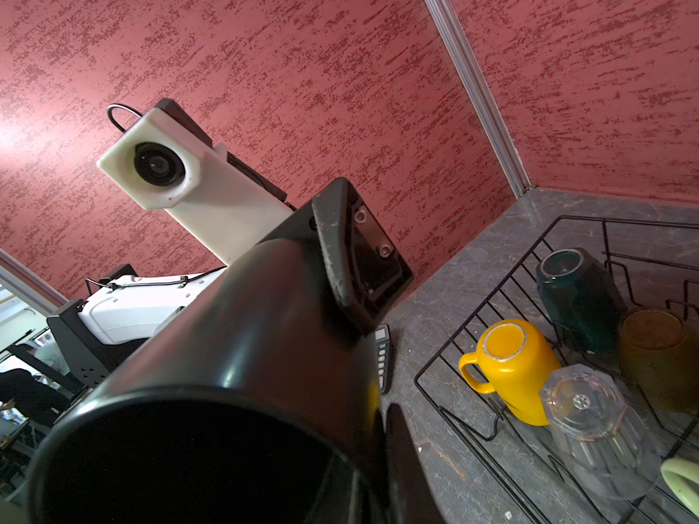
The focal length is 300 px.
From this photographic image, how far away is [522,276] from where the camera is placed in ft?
1.838

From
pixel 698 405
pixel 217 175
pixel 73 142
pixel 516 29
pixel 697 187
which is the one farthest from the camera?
pixel 73 142

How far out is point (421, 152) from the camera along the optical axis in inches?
28.79

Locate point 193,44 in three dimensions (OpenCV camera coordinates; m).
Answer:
(-0.302, -0.394, 0.587)

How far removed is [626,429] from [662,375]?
73mm

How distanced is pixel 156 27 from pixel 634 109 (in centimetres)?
84.5

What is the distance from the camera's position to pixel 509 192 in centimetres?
80.8

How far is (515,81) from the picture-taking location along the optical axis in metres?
0.604

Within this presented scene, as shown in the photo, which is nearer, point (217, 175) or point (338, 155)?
point (217, 175)

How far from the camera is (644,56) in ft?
1.251

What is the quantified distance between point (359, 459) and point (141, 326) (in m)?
0.352

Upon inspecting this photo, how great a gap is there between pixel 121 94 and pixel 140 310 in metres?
0.492

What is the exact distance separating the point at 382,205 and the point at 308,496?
2.217 feet

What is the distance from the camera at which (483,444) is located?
402mm

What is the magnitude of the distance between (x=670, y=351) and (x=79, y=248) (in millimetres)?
956

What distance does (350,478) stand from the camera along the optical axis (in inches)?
2.58

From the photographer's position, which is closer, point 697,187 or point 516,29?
point 697,187

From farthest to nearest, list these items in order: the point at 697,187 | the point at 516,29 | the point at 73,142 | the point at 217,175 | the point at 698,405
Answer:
the point at 73,142, the point at 516,29, the point at 697,187, the point at 698,405, the point at 217,175

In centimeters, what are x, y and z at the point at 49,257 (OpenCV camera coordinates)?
(-62.0, -0.9, 65.8)

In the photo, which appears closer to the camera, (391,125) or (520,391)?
(520,391)

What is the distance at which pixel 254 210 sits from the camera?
0.737 ft

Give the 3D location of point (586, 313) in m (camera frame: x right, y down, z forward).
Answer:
(0.277, 0.056, 0.329)

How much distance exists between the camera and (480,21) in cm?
57.9
